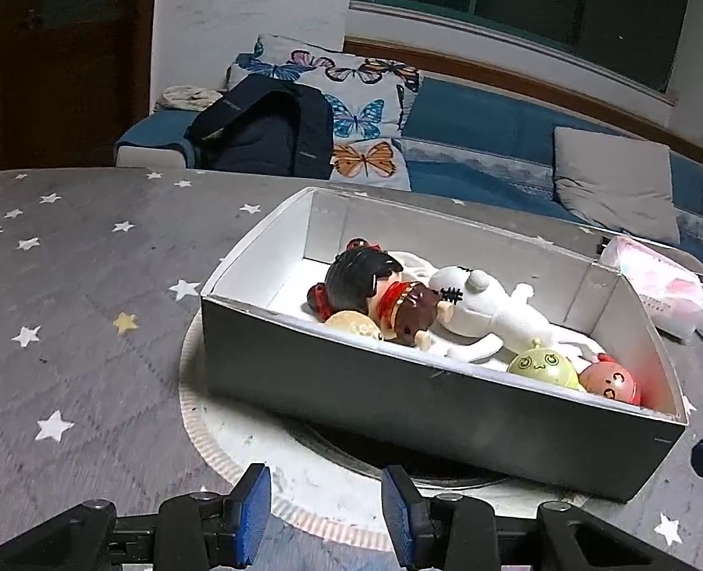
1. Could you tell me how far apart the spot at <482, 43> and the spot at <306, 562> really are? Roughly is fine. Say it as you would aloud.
Two hundred fifty-nine centimetres
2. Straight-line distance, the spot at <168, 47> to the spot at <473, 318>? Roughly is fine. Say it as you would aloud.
One hundred ninety-six centimetres
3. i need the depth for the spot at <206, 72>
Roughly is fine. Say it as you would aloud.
One hundred eighty-five centimetres
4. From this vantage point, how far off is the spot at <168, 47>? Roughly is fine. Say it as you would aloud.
One hundred seventy-eight centimetres
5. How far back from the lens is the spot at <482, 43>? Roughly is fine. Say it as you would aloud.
Two hundred twenty-seven centimetres
